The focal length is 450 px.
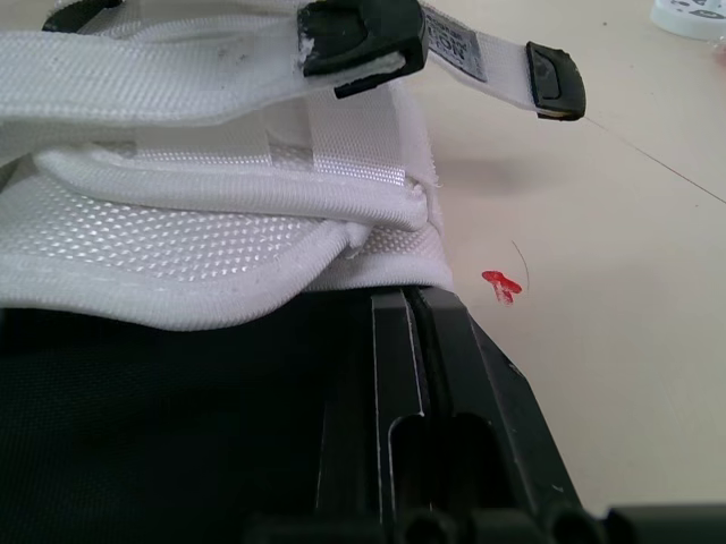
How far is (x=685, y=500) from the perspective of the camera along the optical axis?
8.6 cm

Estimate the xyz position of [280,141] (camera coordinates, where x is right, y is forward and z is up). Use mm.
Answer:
(-15, 79, 23)

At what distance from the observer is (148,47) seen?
73 mm

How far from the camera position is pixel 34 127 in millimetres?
68

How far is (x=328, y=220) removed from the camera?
0.253 feet

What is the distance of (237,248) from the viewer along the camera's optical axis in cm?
7.1

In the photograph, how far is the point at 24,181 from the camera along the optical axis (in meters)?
0.07

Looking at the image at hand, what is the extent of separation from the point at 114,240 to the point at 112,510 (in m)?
0.04

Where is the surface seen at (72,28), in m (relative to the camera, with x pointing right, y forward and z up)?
(-0.056, 0.085, 0.047)

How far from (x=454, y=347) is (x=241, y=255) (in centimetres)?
3.6

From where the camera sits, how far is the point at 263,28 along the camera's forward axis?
0.07 meters

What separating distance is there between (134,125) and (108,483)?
0.191ft

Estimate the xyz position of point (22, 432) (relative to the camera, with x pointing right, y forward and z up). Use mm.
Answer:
(-58, 74, -27)

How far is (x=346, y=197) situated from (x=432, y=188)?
3.1cm

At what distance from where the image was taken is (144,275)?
0.218 feet

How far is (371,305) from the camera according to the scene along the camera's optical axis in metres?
0.07

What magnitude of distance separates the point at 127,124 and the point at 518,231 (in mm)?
111
